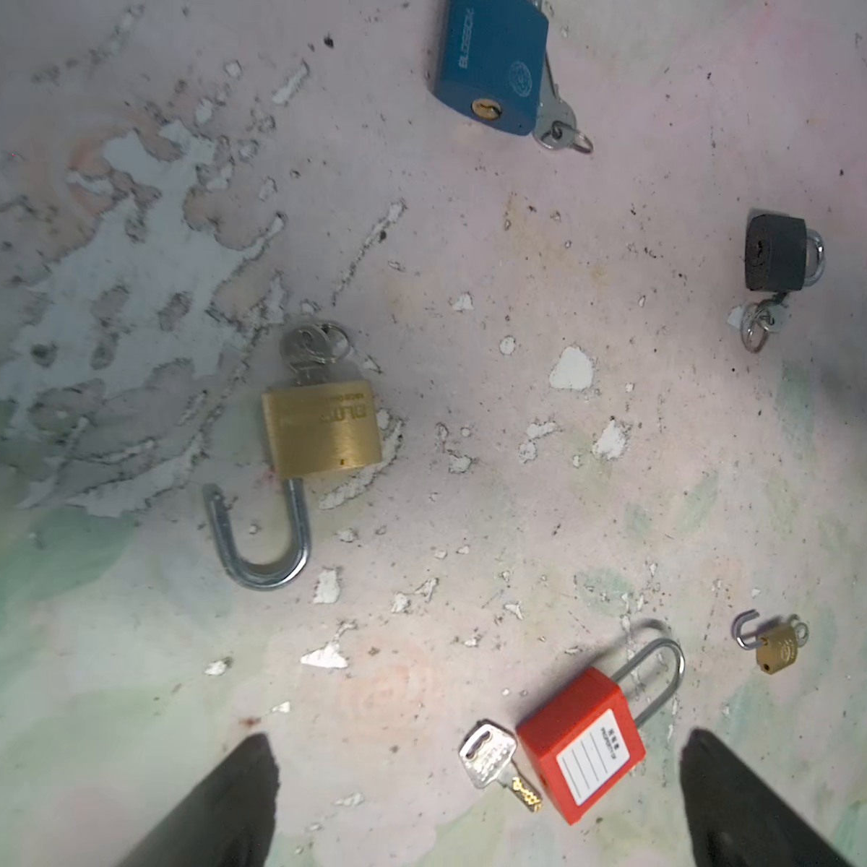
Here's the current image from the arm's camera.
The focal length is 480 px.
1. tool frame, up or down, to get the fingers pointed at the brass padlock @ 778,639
Down
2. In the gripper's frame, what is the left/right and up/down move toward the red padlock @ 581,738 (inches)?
1.8 inches right and 3.7 inches down
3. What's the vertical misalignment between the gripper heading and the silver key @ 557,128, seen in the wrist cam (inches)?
4.5 inches up
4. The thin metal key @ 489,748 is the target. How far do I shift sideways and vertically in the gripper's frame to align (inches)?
0.3 inches right and 4.0 inches down
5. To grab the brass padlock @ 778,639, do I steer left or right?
Right
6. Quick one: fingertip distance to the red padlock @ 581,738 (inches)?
About 5.0 inches
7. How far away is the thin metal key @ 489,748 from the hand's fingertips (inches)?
About 5.0 inches
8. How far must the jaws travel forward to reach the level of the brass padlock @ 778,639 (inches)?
About 5.4 inches
